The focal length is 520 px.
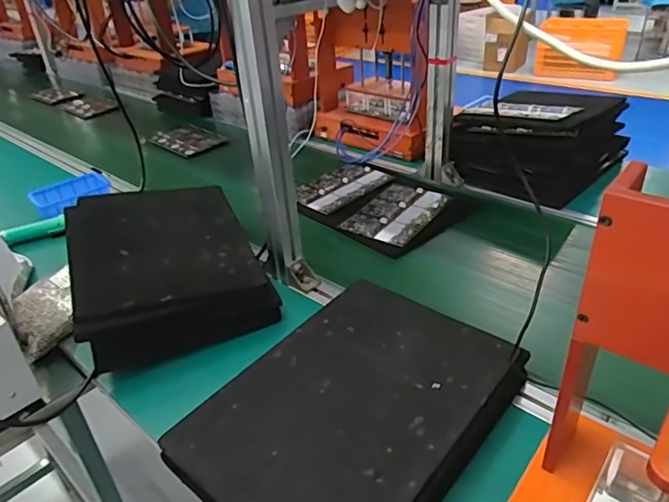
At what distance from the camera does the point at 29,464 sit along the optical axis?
1291 mm

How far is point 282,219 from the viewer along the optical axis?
78.6 centimetres

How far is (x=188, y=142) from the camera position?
4.957 feet

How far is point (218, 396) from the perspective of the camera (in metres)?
0.586

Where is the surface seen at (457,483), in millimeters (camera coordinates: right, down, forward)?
(125, 237, 528)

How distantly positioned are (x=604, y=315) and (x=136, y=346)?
55.1 cm

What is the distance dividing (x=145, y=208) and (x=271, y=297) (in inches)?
12.51

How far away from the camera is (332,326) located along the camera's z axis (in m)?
0.677

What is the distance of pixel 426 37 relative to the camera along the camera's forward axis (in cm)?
97.9

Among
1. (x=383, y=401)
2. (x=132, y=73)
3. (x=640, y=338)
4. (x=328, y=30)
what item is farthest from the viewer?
(x=132, y=73)

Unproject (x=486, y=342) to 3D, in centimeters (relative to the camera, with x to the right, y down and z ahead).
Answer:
(18.5, 11.1, 62.7)

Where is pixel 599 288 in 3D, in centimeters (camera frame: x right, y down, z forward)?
(18.0, 2.5, 35.0)

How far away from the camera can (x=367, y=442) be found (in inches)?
20.55

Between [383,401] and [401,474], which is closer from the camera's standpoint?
[401,474]

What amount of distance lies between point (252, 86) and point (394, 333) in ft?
1.220

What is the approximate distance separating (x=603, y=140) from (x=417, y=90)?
41.0 centimetres

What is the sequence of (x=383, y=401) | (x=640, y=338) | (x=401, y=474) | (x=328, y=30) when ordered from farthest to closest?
(x=328, y=30)
(x=383, y=401)
(x=401, y=474)
(x=640, y=338)

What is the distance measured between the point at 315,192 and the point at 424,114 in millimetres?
276

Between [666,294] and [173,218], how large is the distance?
69.7 centimetres

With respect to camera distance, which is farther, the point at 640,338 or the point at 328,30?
the point at 328,30

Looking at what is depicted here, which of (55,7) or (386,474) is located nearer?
(386,474)

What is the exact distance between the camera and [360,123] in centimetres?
143.2

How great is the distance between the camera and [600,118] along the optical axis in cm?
104.4
